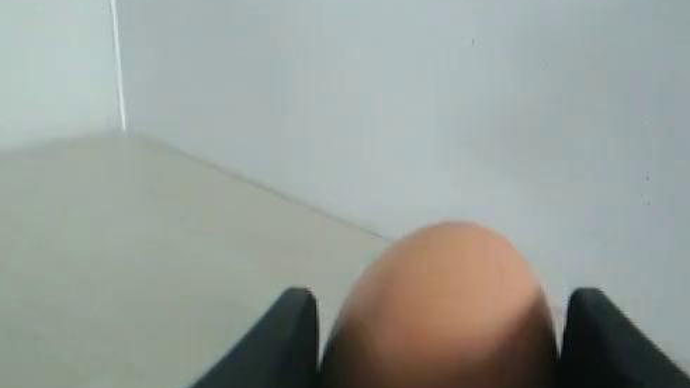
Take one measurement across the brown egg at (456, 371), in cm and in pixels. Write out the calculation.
Actual span ≈ 3.7 cm
Opposite edges: (322, 371), (555, 371)
Span in the image = 555 - 322 = 233 px
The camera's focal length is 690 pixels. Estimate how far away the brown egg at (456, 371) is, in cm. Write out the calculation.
Depth = focal length · actual span / span in the image = 690 · 3.7 / 233 = 11.0 cm
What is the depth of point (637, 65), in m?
0.406
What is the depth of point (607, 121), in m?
0.427
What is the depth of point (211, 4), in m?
0.657
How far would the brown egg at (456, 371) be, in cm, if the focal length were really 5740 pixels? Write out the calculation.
Depth = focal length · actual span / span in the image = 5740 · 3.7 / 233 = 91.2 cm
